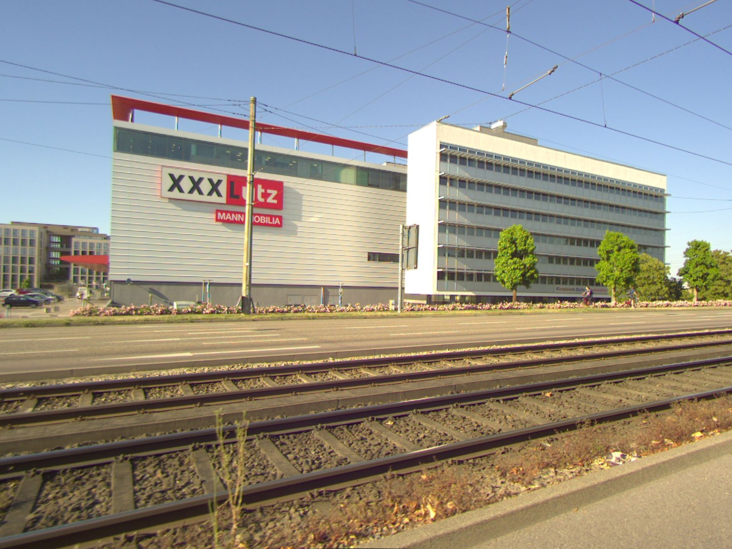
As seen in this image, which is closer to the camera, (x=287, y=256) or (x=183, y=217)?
(x=183, y=217)

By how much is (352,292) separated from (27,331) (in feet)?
214

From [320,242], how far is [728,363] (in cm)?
6905

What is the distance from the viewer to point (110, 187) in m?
61.9

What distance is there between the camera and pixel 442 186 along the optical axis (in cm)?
6764

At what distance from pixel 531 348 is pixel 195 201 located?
6429 centimetres

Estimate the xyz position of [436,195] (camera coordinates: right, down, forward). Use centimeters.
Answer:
(1047, -1132, 6703)

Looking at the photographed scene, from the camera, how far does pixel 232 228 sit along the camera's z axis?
6955cm

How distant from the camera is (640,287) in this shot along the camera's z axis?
66.1 meters

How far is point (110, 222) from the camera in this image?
6185 centimetres

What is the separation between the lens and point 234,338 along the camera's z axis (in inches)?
493

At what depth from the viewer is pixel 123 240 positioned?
6262cm

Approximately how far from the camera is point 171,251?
65.5 m

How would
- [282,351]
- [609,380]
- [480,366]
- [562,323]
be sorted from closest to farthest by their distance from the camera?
1. [609,380]
2. [480,366]
3. [282,351]
4. [562,323]

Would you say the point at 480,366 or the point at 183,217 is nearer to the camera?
the point at 480,366

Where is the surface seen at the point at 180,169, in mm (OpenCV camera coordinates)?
(-27036, -14679, 65646)

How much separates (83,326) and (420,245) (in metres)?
55.9

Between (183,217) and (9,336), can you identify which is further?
(183,217)

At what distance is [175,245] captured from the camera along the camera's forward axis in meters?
65.7

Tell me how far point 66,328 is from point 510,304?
88.8ft

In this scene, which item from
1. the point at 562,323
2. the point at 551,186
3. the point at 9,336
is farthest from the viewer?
the point at 551,186

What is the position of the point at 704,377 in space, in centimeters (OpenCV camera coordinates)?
(605, 178, 806)

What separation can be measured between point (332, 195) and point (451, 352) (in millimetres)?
69456
